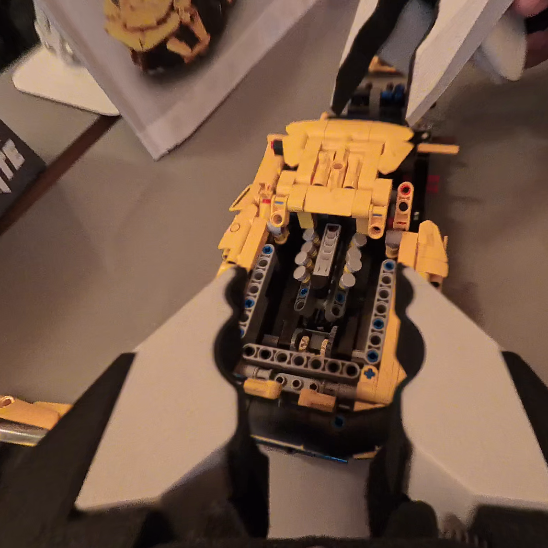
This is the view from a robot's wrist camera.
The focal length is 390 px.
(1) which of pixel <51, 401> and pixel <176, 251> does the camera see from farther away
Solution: Pixel <176, 251>.
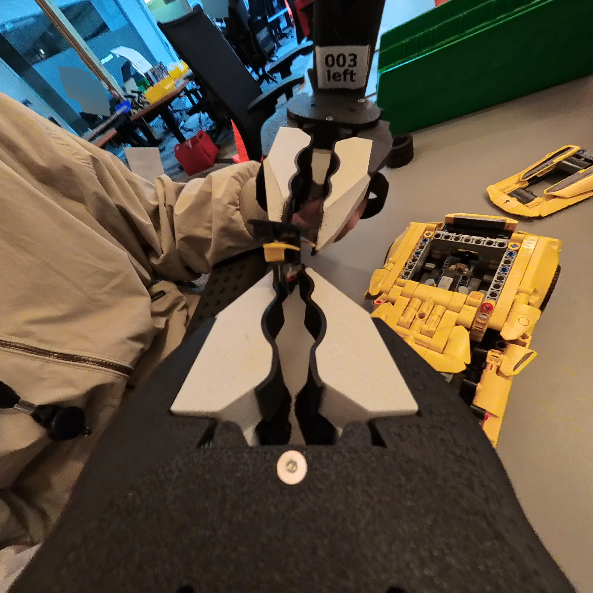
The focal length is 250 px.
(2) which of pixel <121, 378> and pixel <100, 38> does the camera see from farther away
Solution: Pixel <100, 38>.
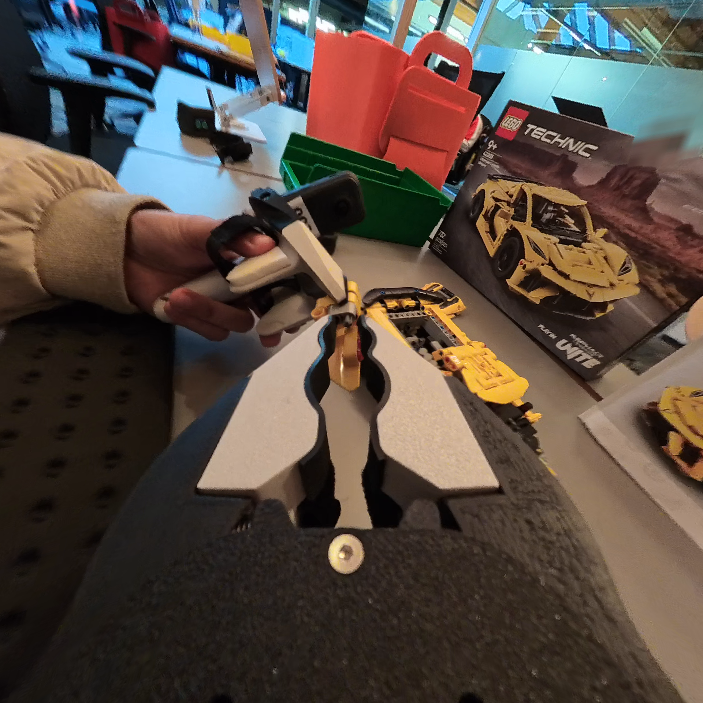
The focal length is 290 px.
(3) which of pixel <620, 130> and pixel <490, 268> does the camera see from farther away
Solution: Pixel <620, 130>.
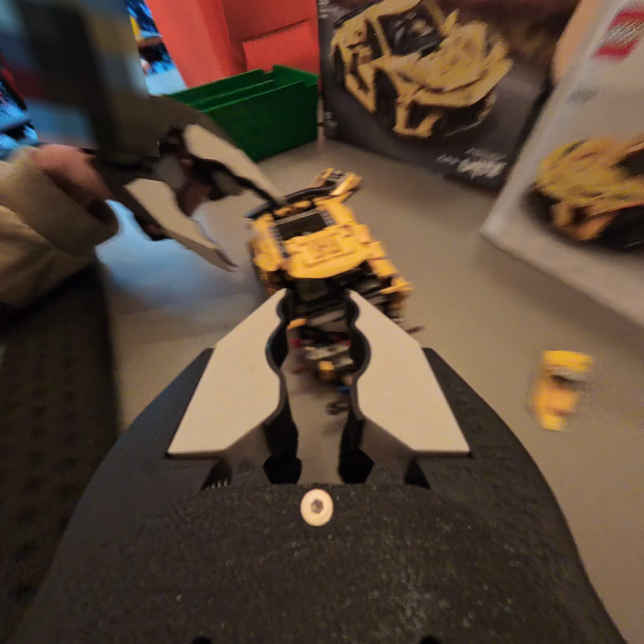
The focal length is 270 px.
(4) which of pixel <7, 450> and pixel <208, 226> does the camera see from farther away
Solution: Pixel <208, 226>.
